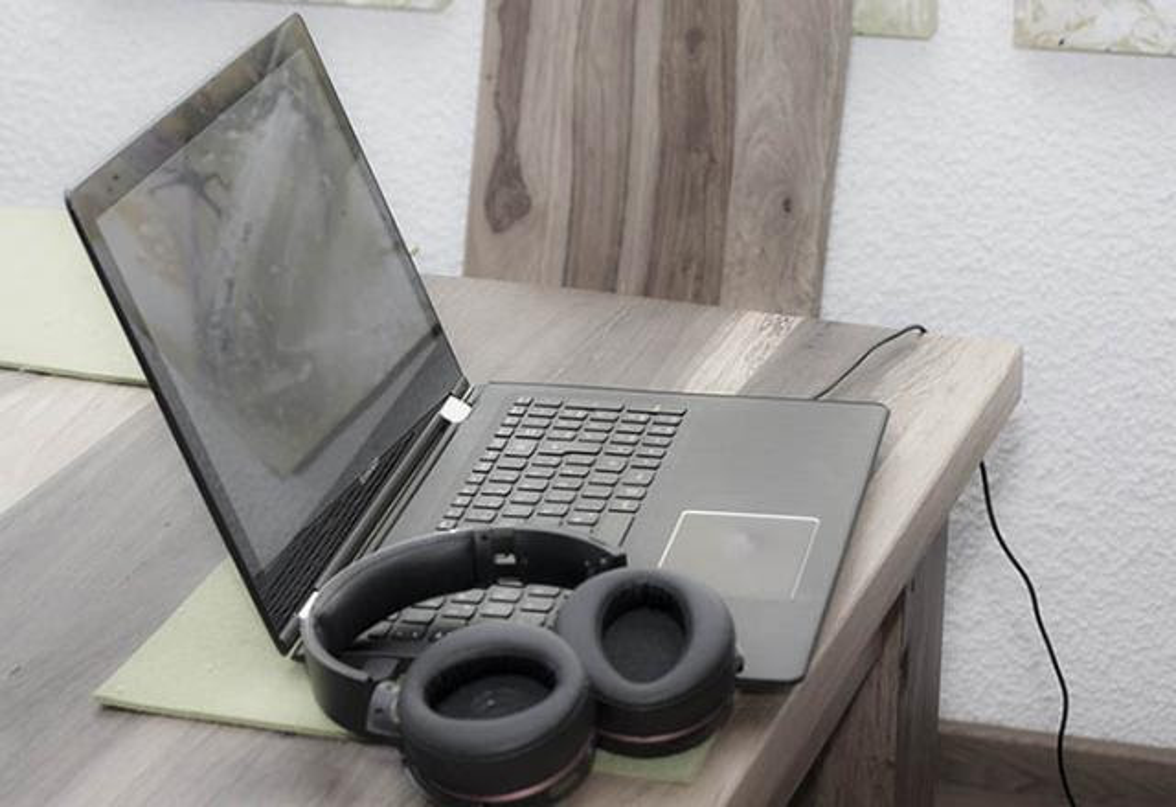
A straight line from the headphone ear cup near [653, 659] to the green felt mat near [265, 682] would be 0.19 meters long.
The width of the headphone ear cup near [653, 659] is 0.09 meters.
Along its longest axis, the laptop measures 0.44 meters.
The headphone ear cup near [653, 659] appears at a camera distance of 1.34 meters.
